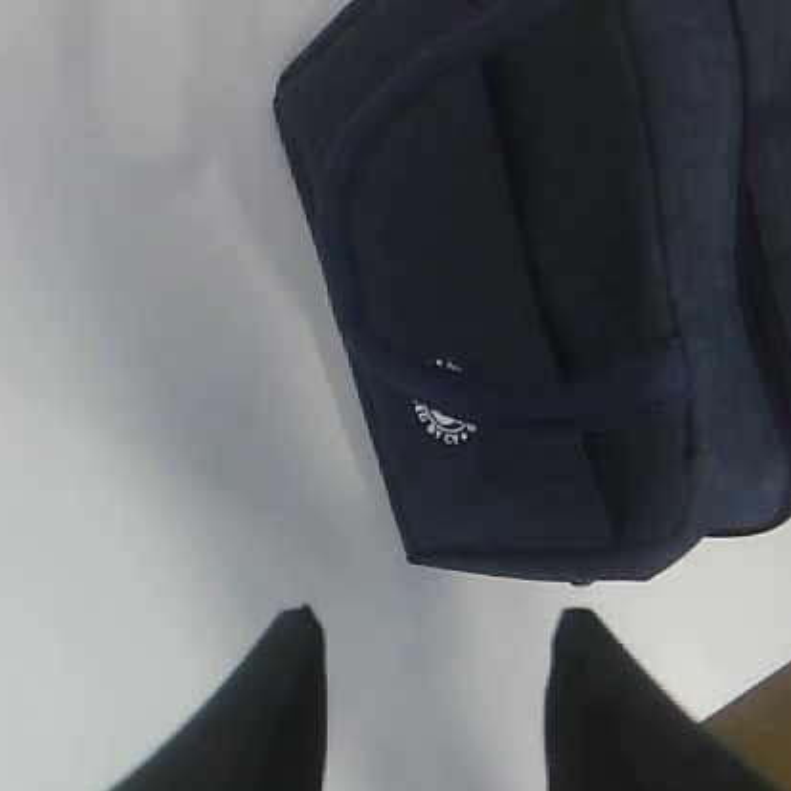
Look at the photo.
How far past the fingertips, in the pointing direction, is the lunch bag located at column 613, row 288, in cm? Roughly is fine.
19 cm ahead.
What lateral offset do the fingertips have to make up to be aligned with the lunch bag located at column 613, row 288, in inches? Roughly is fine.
Around 2 in right.
